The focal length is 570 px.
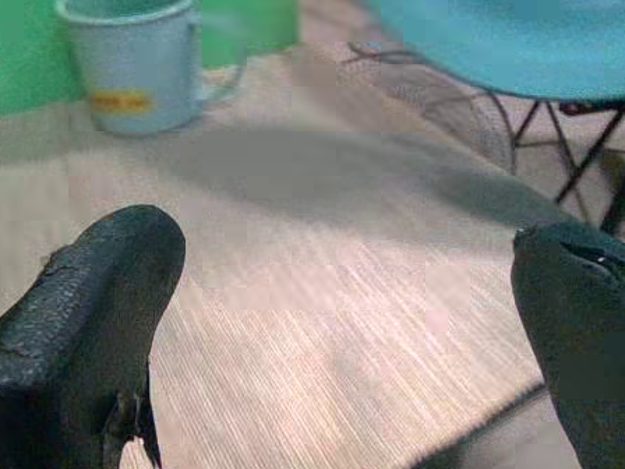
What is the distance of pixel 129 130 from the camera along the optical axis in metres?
0.355

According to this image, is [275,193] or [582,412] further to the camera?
[275,193]

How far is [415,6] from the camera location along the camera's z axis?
273 mm

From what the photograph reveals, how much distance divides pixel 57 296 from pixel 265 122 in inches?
12.20

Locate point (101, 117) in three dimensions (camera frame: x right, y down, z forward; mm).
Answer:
(-137, -75, 358)

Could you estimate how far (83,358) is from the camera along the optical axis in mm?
65

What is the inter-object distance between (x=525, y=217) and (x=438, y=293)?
74 mm

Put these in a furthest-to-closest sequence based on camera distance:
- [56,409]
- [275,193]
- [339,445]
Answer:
[275,193] > [339,445] > [56,409]

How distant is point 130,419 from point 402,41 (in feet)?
0.737

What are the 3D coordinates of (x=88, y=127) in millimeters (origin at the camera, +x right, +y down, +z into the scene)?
(-146, -69, 361)

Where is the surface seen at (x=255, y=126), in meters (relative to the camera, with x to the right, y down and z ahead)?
(-0.037, -0.070, 0.364)

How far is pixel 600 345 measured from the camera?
0.077 meters

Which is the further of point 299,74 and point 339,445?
point 299,74

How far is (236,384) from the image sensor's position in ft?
0.734

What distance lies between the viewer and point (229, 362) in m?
0.230

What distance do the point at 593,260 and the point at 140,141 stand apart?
31.3 centimetres

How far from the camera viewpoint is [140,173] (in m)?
0.326

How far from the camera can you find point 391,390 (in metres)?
0.223

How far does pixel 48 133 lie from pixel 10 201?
6.8cm

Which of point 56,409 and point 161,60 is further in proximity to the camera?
point 161,60

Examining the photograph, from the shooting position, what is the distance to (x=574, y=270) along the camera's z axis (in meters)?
0.084

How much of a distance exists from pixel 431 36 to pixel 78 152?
0.218 metres

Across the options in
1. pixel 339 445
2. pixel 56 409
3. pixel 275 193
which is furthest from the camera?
pixel 275 193
